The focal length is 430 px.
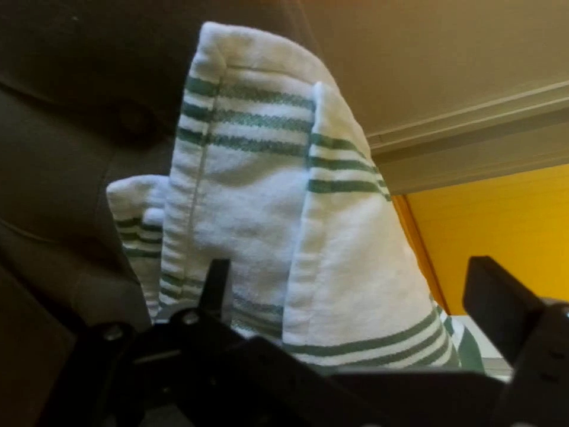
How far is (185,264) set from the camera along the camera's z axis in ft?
0.803

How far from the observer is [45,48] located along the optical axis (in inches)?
7.80

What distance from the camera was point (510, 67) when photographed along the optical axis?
4.267 feet

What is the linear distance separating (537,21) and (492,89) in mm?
277

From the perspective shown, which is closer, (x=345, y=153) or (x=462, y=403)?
(x=462, y=403)

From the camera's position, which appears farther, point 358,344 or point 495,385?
point 358,344

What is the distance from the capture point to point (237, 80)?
196 millimetres

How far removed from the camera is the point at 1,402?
1.078ft

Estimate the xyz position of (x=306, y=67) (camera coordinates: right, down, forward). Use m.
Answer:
(0.010, -0.069, 0.208)

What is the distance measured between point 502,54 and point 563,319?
135.3 centimetres

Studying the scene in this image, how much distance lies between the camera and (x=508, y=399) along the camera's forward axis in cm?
7.8

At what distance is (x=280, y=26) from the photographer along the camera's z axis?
0.205 m

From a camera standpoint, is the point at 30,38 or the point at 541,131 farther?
the point at 541,131

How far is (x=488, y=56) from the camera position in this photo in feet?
4.174

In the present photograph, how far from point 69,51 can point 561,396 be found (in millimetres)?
219

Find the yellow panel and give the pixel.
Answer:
(534, 237)

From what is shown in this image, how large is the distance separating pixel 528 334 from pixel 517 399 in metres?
0.058

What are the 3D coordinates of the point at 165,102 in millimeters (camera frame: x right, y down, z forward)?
(-59, -55, 216)
